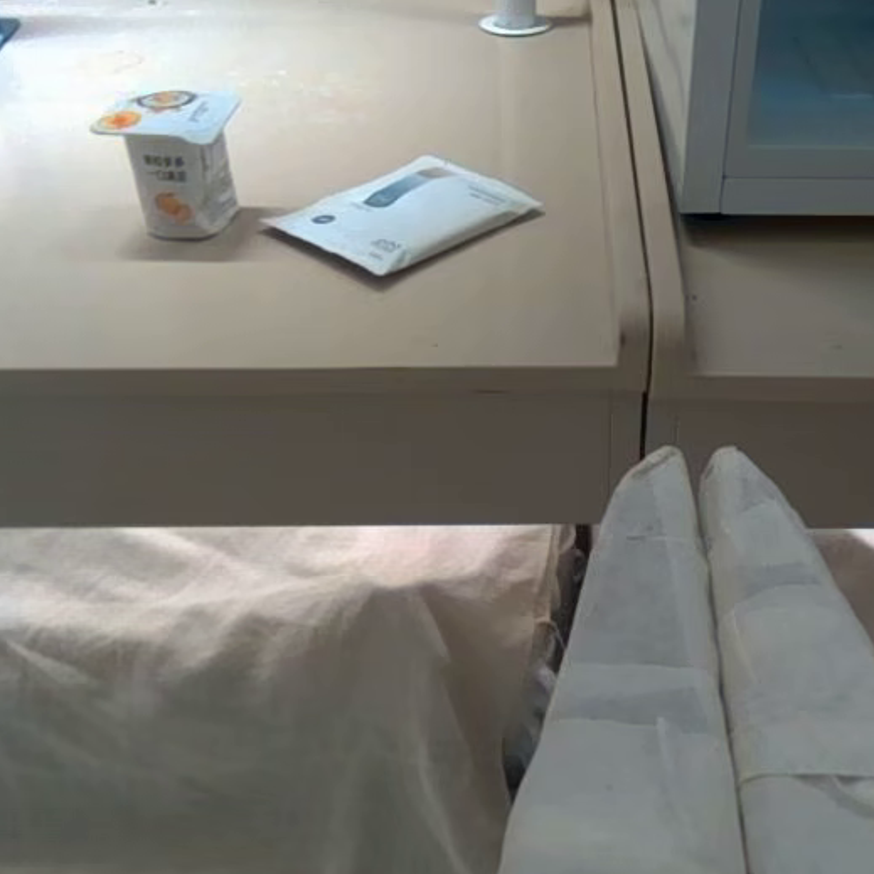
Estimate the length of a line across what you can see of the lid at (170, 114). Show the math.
Physical size: about 6.3 cm
Edge pixels: (108, 109), (227, 119)
Size in pixels = sqrt((227 - 108)^2 + (119 - 109)^2) = 119 px
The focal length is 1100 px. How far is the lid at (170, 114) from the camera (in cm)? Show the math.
Distance from the camera = focal length * physical size / size in pixels = 1100 * 6.3 / 119 = 58.2 cm
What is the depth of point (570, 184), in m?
0.643
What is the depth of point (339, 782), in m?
0.820
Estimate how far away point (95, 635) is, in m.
0.802
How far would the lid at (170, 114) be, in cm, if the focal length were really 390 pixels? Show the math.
Distance from the camera = focal length * physical size / size in pixels = 390 * 6.3 / 119 = 20.6 cm
